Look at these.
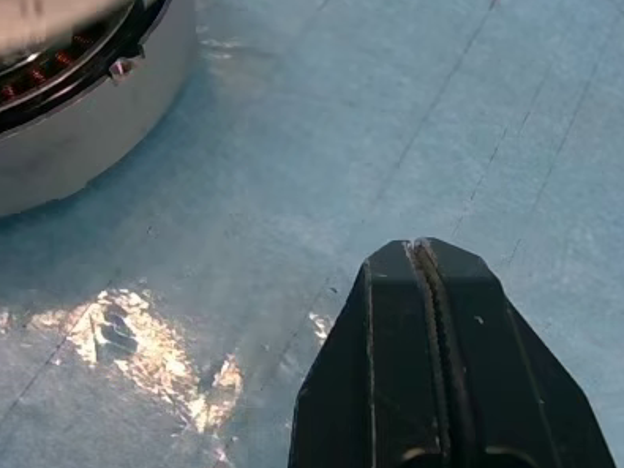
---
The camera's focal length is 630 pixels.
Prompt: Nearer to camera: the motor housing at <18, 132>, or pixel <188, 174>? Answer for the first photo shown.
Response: The motor housing at <18, 132>.

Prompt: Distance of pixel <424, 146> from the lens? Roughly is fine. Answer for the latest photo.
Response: 153 mm.

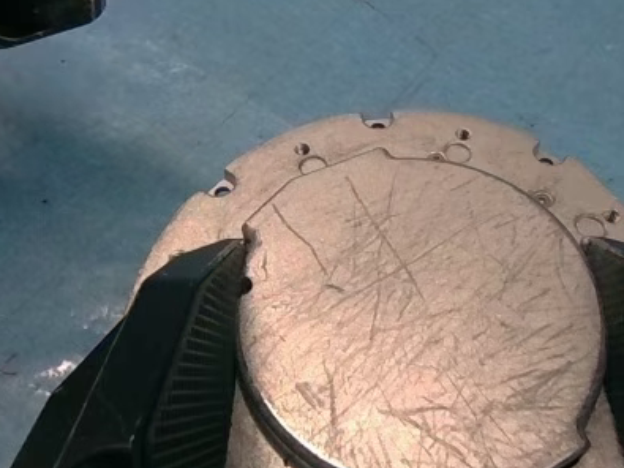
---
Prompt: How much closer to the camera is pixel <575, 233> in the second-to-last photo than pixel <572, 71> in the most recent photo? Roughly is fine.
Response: 31 mm.

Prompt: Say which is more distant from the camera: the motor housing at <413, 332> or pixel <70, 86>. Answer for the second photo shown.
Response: Pixel <70, 86>.

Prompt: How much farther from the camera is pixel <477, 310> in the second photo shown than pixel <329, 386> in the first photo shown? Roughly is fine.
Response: 26 mm.

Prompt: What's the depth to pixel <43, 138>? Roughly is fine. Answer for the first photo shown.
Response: 108 mm.

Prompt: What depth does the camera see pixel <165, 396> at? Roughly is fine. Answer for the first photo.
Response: 123 mm.

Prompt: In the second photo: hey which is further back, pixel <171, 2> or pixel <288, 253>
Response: Pixel <171, 2>.

